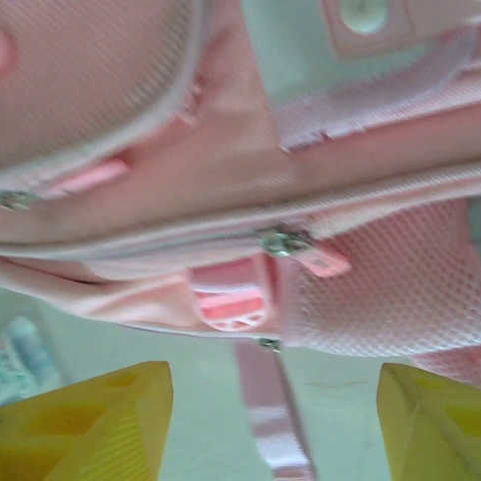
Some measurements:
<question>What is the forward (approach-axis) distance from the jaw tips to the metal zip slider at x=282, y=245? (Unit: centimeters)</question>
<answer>4.9 cm</answer>
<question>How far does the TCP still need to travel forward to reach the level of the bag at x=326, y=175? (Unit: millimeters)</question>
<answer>49 mm</answer>
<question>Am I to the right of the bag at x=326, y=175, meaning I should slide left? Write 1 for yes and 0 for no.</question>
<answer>0</answer>
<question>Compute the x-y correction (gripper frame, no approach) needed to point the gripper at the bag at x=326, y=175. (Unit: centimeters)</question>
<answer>1.6 cm right / 3.6 cm up</answer>
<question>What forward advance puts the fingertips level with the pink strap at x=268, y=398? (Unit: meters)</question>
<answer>0.098 m</answer>
